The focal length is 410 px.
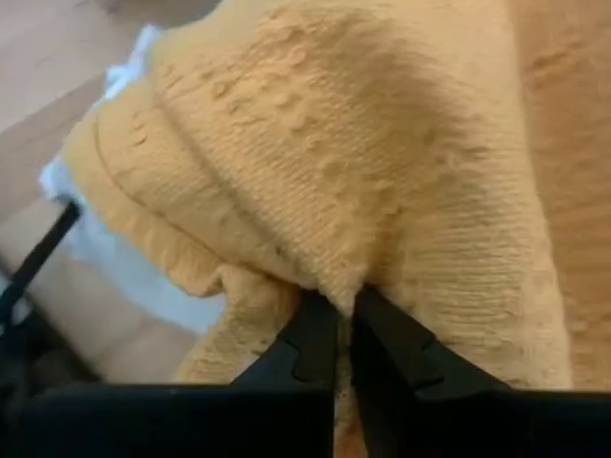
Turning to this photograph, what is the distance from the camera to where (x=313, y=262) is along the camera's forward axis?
0.09m

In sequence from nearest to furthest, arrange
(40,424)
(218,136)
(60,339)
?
(40,424) → (218,136) → (60,339)

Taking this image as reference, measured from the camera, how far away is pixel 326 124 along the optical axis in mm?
93

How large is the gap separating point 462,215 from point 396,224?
0.01m

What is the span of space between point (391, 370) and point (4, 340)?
216 mm

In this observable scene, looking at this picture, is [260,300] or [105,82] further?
[105,82]

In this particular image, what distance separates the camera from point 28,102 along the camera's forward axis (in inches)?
9.58

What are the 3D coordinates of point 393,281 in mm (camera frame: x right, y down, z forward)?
(21, 13, 98)

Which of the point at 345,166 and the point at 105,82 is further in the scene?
the point at 105,82

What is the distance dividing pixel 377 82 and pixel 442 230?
0.04 m

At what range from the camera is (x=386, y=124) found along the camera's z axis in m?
0.09

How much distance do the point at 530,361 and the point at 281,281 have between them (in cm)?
5.7

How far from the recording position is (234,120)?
0.292 feet

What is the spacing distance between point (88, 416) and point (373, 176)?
0.08 metres

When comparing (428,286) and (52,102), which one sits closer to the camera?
(428,286)

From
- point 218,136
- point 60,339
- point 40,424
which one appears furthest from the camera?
point 60,339

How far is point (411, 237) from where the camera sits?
0.10 metres

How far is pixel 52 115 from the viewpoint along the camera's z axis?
9.71 inches

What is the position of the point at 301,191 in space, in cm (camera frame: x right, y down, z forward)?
(-0.1, -0.8, 9.2)

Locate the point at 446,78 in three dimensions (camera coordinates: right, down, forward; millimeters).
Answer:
(31, -33, 91)

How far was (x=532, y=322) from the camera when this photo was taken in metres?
0.09

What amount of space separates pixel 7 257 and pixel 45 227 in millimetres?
27

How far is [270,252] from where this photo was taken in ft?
0.30
